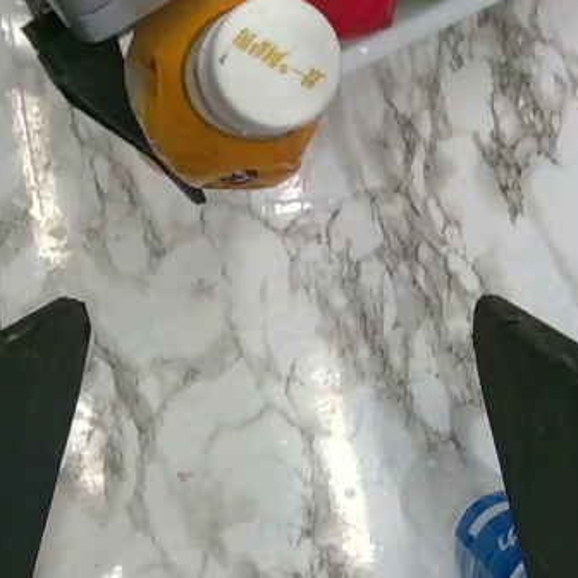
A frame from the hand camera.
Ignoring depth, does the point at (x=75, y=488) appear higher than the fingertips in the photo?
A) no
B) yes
A
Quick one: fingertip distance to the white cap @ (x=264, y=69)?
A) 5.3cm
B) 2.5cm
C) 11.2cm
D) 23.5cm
A
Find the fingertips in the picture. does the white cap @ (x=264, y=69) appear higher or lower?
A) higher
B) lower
A
